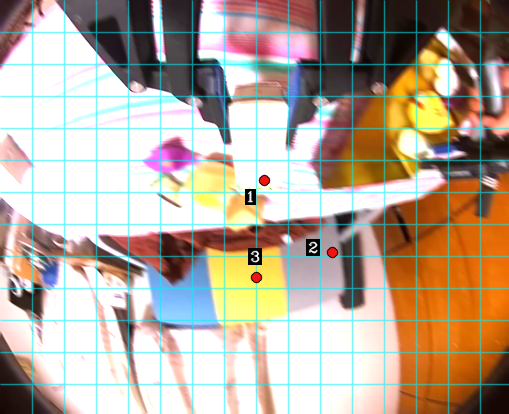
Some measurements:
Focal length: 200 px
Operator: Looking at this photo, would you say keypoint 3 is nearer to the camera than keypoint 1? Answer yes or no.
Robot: no
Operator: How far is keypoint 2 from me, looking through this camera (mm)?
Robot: 1047 mm
